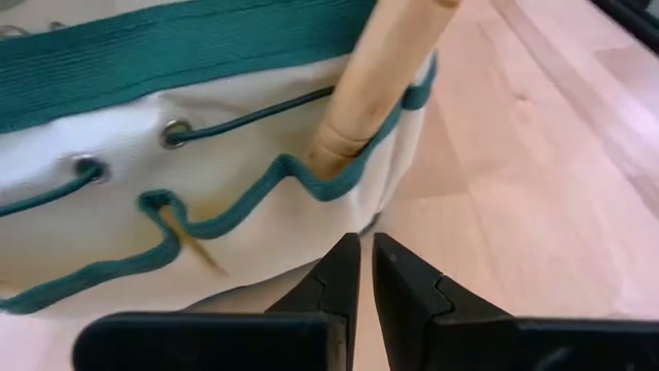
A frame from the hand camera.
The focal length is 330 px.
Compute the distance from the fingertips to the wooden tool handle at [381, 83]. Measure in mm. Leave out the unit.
53

